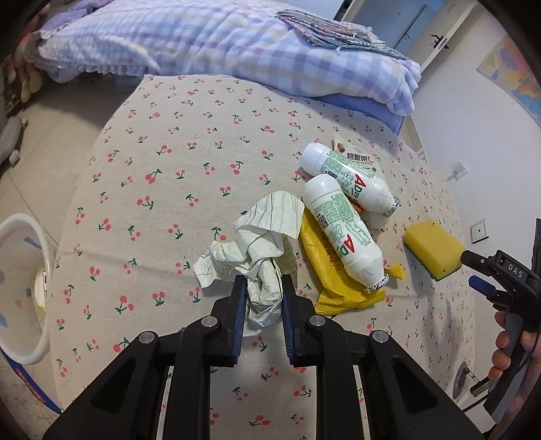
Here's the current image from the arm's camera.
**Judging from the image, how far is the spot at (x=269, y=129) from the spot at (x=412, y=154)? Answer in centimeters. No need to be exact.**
31 cm.

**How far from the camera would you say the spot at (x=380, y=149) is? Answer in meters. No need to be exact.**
0.31 m.

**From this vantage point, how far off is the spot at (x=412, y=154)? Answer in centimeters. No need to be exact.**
33 cm.

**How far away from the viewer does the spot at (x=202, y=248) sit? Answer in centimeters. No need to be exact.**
17 cm.

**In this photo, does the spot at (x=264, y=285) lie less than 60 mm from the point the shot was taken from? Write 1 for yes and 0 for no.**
0

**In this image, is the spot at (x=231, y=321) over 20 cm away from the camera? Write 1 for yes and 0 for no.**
0

